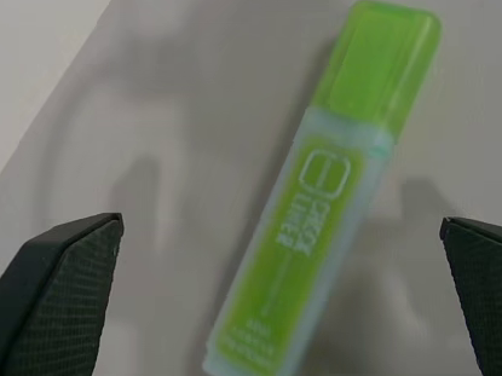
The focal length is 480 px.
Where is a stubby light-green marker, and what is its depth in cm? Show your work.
Pixel: (325, 212)
Edges: (278, 180), (361, 216)
Size in the image = √((361 − 278)² + (216 − 180)²) = 90 px
Actual size ≈ 2.4 cm
Distance = focal length × actual size / size in the image = 480 × 2.4 / 90 = 12.8 cm
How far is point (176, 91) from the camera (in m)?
0.17
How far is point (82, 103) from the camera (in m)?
0.19
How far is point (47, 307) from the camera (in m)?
0.07
